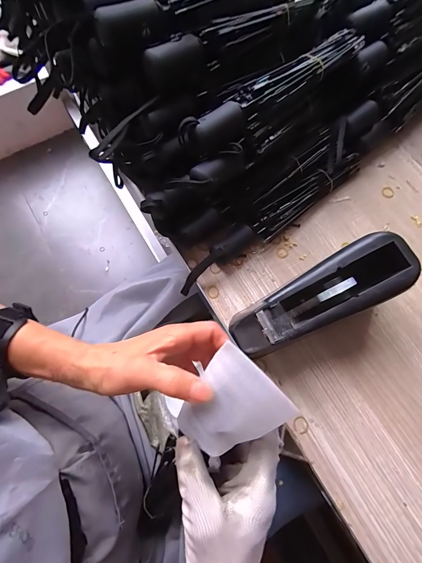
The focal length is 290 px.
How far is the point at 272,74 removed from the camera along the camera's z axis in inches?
13.03

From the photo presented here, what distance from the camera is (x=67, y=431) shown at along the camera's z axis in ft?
0.962

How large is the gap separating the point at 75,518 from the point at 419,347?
1.416ft

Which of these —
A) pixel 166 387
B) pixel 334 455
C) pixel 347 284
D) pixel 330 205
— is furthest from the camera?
pixel 330 205

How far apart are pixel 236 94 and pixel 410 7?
28.0 centimetres

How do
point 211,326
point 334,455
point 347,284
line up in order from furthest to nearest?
1. point 334,455
2. point 347,284
3. point 211,326

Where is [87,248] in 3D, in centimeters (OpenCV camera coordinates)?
(-47.0, -12.7, 109.9)

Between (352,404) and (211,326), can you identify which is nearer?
(211,326)

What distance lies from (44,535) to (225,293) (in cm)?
28.6

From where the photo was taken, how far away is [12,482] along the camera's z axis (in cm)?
17.9

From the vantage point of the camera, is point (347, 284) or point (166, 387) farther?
point (347, 284)

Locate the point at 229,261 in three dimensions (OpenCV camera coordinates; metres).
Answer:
(0.026, -0.029, 0.407)

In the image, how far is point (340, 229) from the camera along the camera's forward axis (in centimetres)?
43.1

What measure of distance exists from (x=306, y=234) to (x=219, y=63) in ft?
0.795

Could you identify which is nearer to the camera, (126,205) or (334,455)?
(334,455)

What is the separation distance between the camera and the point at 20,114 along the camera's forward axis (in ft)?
3.337

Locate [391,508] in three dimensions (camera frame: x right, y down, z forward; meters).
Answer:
(0.202, 0.254, 0.336)

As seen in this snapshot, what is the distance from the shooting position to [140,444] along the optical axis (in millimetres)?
372

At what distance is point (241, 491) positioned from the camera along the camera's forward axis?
22.3 centimetres

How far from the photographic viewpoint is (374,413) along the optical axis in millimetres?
365

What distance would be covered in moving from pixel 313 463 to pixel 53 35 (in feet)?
1.824

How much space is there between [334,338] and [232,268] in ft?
0.532

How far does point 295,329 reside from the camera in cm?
32.2
